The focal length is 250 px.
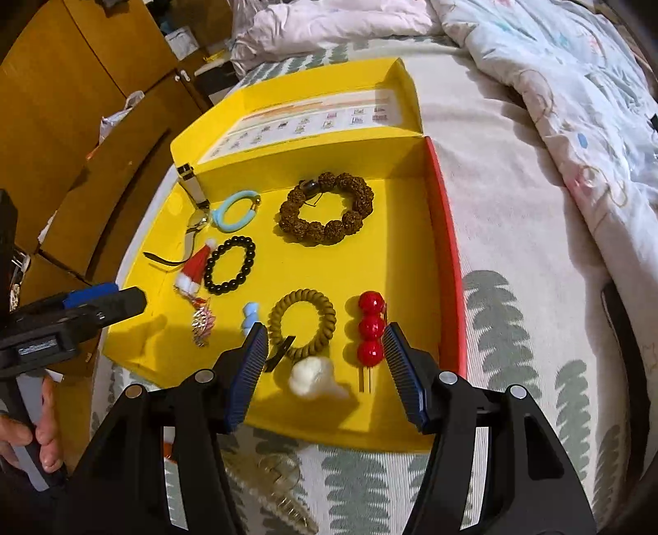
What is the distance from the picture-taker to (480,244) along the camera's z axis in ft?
0.647

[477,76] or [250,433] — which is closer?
[250,433]

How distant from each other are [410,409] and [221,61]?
1.633 metres

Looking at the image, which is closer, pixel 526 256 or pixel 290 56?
pixel 526 256

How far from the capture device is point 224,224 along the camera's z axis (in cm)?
28.6

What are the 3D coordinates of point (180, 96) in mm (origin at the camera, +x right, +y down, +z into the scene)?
(-861, -1002, 1091)

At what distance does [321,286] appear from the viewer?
21.3cm

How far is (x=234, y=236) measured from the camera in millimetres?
268

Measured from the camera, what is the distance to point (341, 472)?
0.461 ft

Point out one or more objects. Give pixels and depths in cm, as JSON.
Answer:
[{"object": "tray", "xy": [448, 264], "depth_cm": 15.0}, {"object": "white fluffy clip", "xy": [313, 379], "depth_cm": 14.5}]

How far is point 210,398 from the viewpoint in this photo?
0.223 feet

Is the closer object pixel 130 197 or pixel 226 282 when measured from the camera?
pixel 226 282

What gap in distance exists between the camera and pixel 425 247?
0.207 m

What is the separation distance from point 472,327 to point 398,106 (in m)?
0.274

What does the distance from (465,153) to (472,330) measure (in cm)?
20.9

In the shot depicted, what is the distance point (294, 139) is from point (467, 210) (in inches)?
7.99

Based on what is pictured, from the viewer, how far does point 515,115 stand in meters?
0.251

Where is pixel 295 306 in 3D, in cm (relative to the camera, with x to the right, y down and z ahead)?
(-2.4, 3.5, 20.9)
